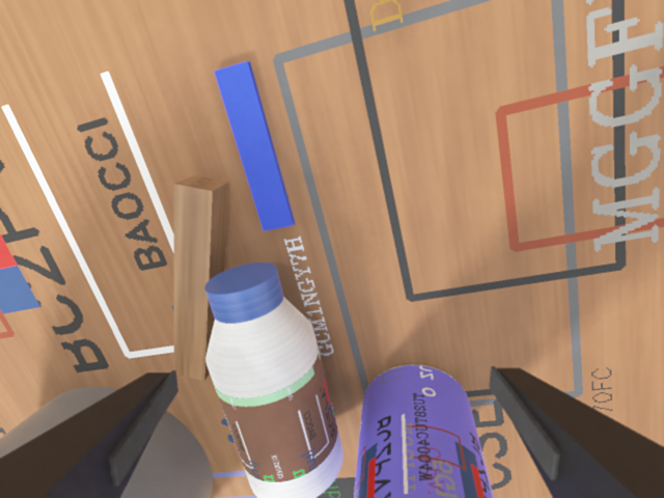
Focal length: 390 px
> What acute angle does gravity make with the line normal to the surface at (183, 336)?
0 degrees
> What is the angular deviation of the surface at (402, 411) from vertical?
0 degrees
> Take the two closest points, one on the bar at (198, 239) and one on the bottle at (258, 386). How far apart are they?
0.4 cm
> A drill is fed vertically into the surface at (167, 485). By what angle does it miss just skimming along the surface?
5 degrees
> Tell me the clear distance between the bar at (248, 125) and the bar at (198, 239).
1.0 cm
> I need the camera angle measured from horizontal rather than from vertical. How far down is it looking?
67 degrees
